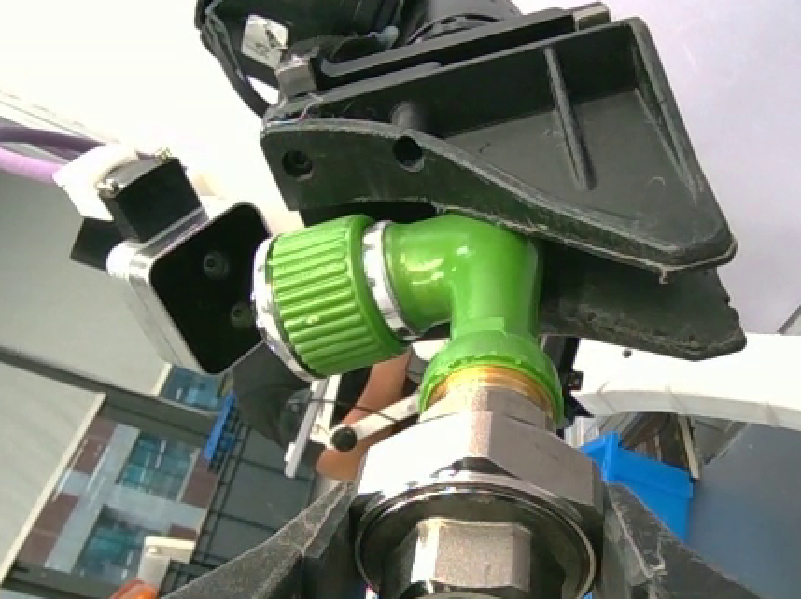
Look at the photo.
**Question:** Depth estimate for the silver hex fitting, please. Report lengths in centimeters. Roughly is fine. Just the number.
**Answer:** 12

